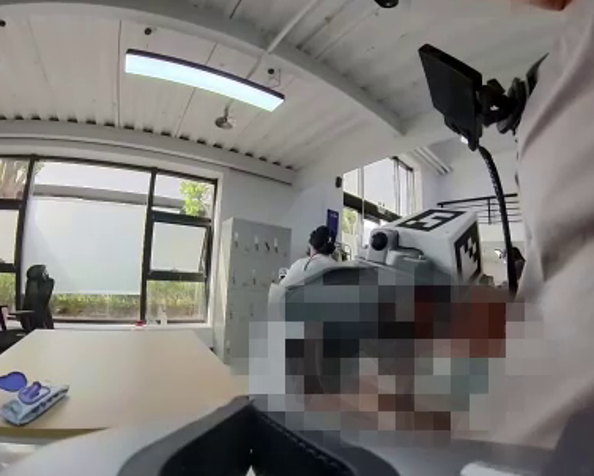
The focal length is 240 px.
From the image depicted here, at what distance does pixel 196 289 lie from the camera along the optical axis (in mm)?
3257

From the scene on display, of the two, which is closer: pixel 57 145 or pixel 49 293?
pixel 49 293

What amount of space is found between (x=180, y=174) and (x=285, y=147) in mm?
1579

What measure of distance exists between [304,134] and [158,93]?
175.4 centimetres

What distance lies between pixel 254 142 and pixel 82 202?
2466 millimetres

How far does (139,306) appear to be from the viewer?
2.679 metres

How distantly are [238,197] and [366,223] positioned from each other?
11.009 feet

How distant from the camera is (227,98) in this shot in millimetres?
2283

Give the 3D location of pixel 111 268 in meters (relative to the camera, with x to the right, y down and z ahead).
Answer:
(-2.435, 0.323, 2.520)

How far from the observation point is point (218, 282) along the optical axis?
3.091 m

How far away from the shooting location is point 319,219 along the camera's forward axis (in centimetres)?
442.5

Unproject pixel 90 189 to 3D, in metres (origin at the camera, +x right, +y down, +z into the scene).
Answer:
(-2.691, -0.782, 2.476)

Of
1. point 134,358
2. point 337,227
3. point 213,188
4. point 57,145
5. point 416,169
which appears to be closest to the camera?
point 134,358

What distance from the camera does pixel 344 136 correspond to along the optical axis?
3021mm

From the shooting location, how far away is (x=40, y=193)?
203.4 centimetres

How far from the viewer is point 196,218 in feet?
10.936

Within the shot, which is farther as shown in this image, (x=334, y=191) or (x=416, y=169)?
(x=416, y=169)

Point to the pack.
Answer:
[35, 399]
